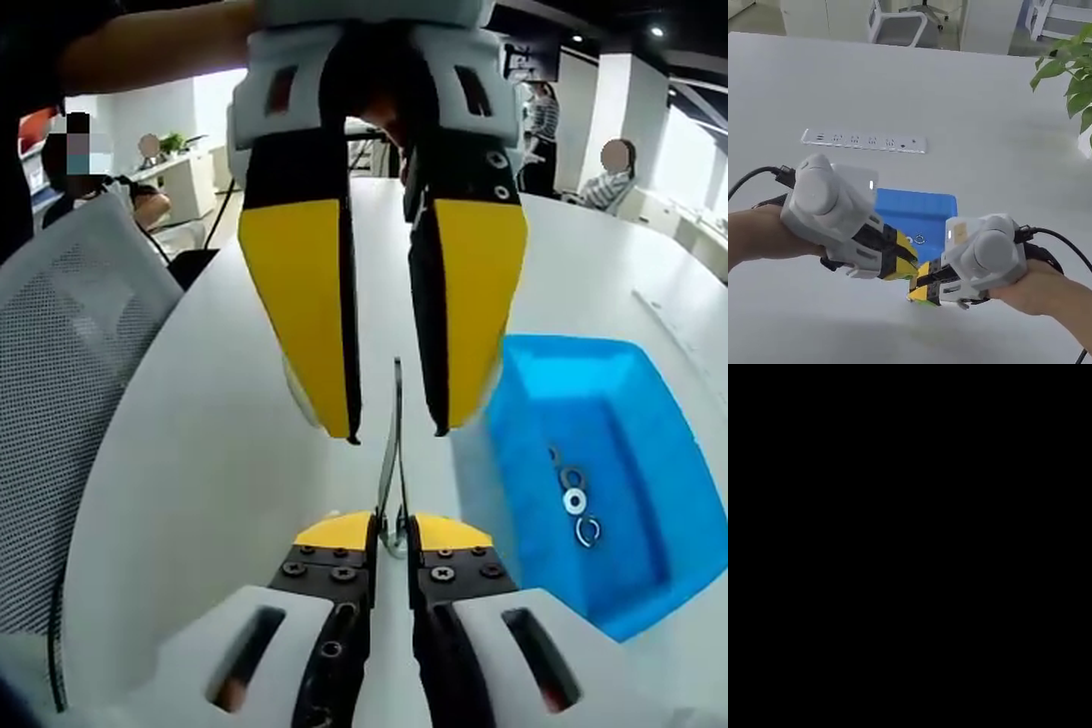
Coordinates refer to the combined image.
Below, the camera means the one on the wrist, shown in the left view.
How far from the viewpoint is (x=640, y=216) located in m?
2.251

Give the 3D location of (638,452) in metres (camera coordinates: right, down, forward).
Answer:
(0.183, 0.060, 0.152)

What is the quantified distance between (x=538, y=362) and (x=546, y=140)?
187.8cm

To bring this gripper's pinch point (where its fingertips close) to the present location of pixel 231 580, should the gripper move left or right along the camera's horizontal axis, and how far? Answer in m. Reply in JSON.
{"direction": "left", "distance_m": 0.087}

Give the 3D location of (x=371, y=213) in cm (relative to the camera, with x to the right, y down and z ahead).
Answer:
(0.6, -23.6, 46.3)

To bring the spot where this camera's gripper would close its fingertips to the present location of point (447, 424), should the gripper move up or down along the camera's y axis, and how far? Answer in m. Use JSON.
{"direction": "up", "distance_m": 0.052}

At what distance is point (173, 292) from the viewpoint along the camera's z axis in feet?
0.998

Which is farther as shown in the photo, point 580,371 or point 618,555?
point 580,371

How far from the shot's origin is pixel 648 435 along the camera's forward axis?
14.5 cm

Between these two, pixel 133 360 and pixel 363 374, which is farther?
pixel 133 360

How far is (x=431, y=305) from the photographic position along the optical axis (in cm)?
6.2

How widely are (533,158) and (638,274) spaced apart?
6.166ft

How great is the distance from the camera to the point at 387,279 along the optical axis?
31.2 cm

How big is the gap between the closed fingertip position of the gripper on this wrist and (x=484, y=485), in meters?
0.062

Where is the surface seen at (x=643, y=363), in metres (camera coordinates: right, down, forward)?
(0.188, -0.002, 0.156)

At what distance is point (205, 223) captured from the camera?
266.2 centimetres

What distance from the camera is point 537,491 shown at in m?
0.118

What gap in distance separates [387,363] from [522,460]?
12.0 cm

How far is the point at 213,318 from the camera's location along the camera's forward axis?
0.910 ft

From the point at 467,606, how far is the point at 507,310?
2.51 inches

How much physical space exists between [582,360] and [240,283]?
12.72 inches

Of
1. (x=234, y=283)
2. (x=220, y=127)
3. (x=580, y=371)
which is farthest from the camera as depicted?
(x=220, y=127)

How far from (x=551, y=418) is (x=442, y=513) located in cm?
10.0

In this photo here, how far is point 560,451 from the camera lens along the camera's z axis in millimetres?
168

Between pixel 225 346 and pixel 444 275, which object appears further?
pixel 225 346

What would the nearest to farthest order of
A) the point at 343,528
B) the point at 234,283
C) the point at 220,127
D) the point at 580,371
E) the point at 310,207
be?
the point at 310,207 → the point at 343,528 → the point at 580,371 → the point at 234,283 → the point at 220,127

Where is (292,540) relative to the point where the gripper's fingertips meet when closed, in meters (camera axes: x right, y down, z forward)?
(-0.055, 0.024, 0.019)
